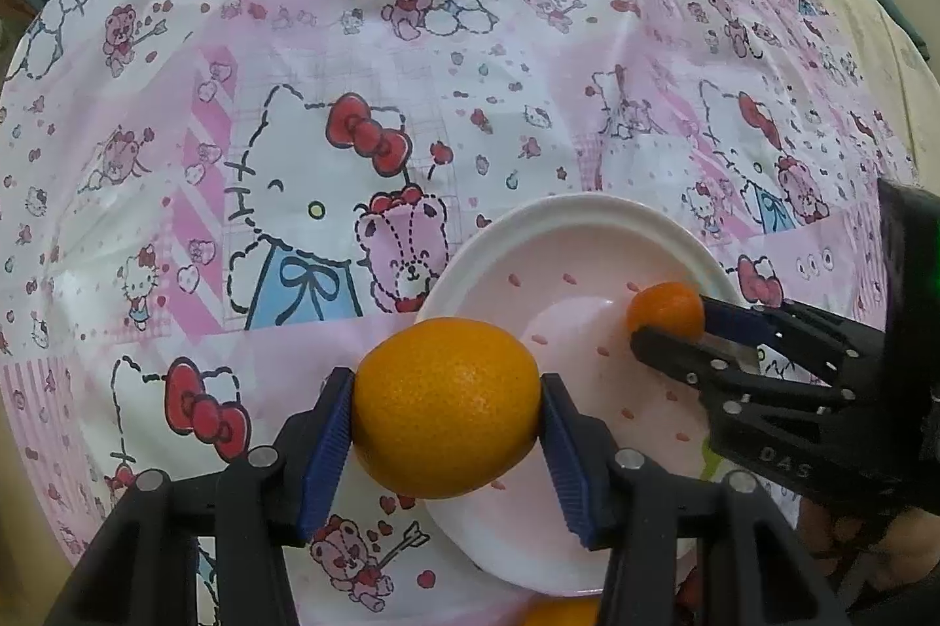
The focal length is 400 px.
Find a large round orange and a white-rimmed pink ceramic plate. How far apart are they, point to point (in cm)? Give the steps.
Large round orange: at (448, 397), depth ≈ 9.5 cm
White-rimmed pink ceramic plate: at (557, 270), depth ≈ 20.2 cm
Difference across the image ≈ 6.6 cm
Depth difference = 20.2 - 9.5 = 10.7 cm
Total distance = √(difference across the image² + depth difference²) = √(6.6² + 10.7²) = 12.6 cm
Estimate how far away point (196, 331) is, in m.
0.152
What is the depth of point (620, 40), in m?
0.234
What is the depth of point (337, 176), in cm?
19.2
